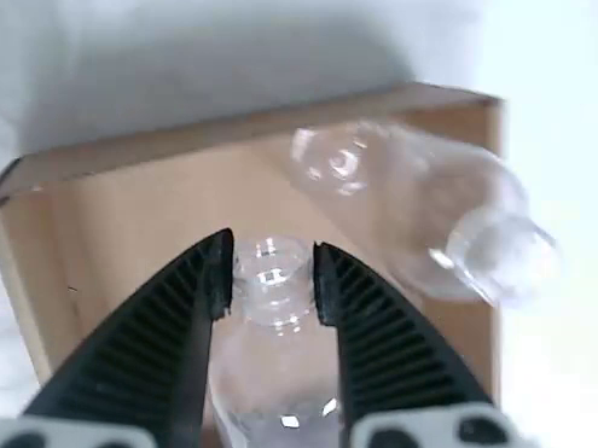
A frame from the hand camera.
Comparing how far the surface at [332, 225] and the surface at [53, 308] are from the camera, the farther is the surface at [332, 225].
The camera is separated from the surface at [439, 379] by 93 mm.
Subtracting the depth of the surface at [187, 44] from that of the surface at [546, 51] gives 34 mm.
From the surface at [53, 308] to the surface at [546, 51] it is 211 mm.
